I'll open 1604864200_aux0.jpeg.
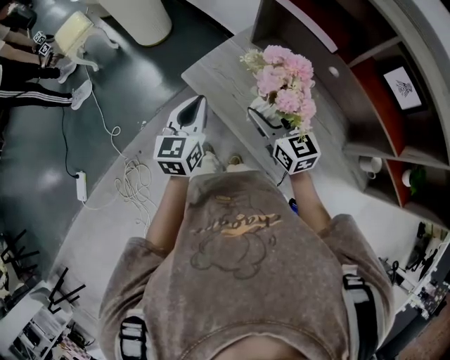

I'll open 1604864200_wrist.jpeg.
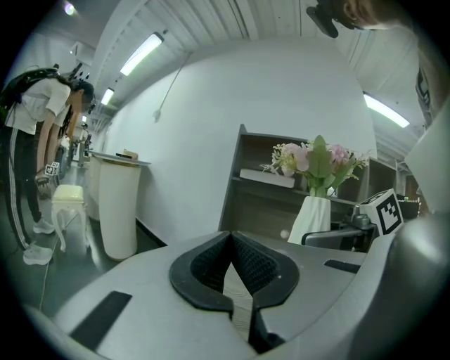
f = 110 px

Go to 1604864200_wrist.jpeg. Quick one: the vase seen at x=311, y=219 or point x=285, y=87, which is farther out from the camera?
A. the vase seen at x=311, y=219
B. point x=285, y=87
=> B
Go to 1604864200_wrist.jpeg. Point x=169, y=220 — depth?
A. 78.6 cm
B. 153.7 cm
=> A
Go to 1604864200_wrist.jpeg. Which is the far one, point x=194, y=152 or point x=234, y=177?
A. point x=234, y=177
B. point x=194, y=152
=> B
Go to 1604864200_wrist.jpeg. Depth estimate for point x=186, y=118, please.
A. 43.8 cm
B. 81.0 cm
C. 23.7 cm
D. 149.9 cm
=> B
